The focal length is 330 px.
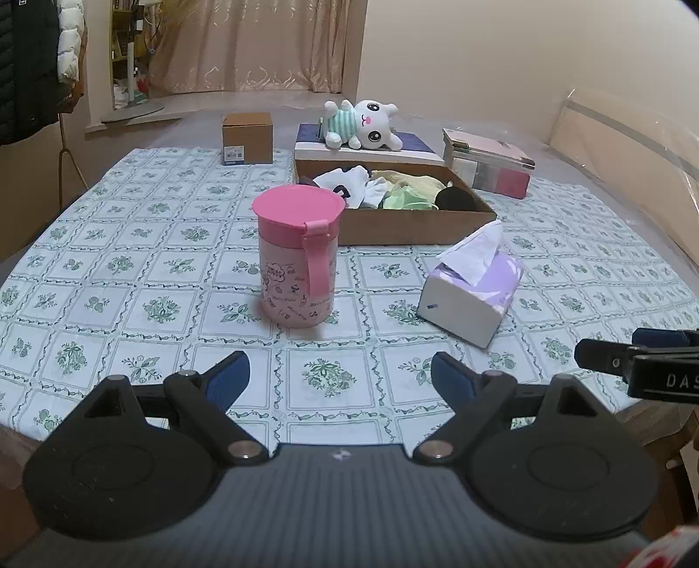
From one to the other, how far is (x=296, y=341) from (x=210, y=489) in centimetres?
30.0

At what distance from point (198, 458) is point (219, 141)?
97.4 cm

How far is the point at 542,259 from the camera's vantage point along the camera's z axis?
1.725 ft

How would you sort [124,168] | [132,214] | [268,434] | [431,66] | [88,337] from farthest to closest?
[431,66] > [124,168] > [132,214] > [88,337] > [268,434]

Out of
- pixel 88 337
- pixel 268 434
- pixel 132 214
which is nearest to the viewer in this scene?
pixel 268 434

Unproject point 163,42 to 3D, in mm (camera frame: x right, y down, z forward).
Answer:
(-1216, -1601, 1547)

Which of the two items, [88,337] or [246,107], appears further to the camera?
[246,107]

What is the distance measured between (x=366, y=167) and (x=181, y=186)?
38.7 centimetres

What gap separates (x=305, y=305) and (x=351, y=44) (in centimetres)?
177.5

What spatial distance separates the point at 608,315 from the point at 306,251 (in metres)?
0.508

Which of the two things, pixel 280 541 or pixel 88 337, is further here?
pixel 88 337

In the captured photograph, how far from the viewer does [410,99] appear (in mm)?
1411

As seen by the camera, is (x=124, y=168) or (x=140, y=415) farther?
(x=124, y=168)

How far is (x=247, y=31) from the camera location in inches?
64.38

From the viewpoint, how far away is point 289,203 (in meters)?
0.311

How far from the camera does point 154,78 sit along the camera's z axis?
1705mm

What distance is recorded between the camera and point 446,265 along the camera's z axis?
35.2cm

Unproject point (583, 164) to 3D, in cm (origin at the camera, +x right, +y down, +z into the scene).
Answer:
(130.1, -60.0, 131.1)

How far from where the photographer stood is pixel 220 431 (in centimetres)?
6.6

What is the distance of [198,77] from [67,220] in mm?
1886

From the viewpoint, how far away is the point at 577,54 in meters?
1.179

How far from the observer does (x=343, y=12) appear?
156.3cm

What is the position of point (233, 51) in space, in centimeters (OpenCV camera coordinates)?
(-72.0, -150.1, 171.3)
